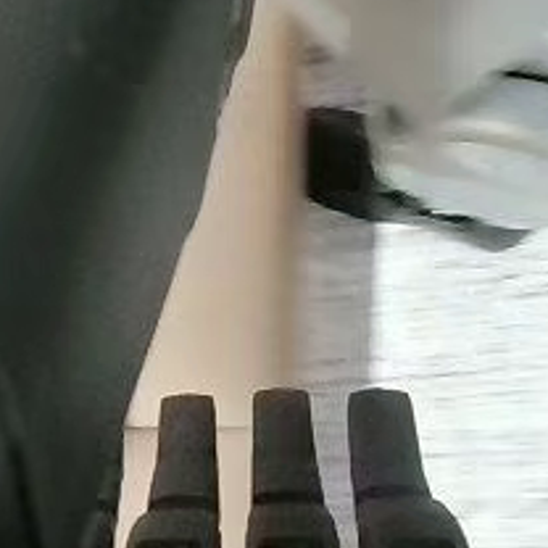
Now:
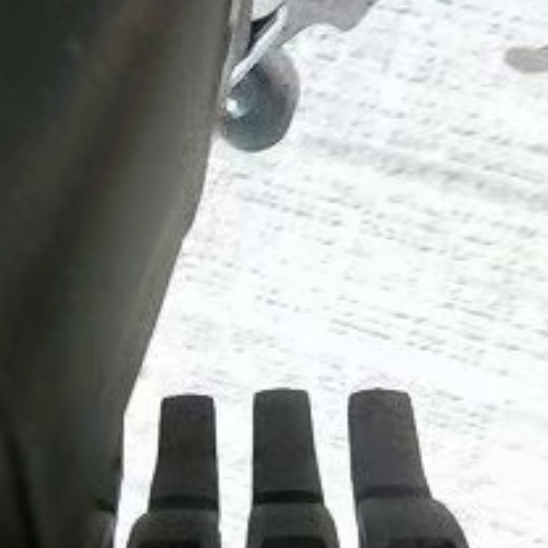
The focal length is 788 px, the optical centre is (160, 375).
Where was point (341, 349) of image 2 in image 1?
out of view
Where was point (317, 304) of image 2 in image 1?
out of view
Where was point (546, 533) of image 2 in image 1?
out of view
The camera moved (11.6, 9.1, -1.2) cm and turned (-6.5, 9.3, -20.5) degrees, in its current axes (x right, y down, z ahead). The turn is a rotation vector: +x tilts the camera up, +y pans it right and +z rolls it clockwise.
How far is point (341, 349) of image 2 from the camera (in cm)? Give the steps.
Same point in image 1: out of view, so can't triangulate
Depth ≈ 62.1 cm
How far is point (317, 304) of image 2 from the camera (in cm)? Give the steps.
Same point in image 1: out of view, so can't triangulate
Depth ≈ 62.1 cm
